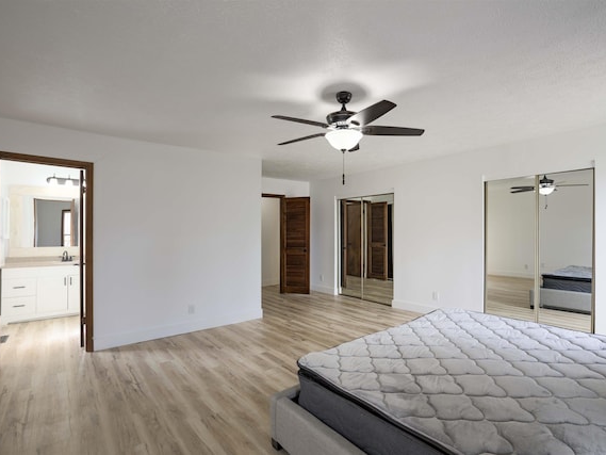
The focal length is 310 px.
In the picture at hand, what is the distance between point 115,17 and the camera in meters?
1.66

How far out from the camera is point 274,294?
6.50 metres

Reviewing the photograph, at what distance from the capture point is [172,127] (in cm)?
337

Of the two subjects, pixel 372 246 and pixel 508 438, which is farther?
pixel 372 246

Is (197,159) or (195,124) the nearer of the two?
(195,124)

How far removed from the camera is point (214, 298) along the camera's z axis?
4.42 metres

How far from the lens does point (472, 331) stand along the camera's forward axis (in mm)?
2400

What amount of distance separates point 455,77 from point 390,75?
49 centimetres

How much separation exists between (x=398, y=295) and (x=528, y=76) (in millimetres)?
3877

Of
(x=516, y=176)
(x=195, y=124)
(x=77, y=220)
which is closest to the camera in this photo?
(x=195, y=124)

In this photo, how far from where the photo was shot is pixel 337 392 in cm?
164

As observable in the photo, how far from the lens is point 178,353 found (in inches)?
136

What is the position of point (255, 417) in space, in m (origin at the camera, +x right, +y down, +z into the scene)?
(-0.35, 1.37, 2.25)

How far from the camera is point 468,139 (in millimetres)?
3804

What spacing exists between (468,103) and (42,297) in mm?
6095

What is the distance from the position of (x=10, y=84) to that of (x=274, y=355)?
3270mm

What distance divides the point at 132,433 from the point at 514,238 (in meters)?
4.61

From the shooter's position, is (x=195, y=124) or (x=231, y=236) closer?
(x=195, y=124)

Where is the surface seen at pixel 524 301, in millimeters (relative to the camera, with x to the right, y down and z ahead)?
(2918, 967, 4017)

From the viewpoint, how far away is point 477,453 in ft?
3.69

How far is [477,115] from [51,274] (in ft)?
19.9

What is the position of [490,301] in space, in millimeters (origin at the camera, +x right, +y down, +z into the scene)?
(2600, 1018, 4238)

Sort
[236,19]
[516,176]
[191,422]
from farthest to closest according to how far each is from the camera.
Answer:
[516,176], [191,422], [236,19]
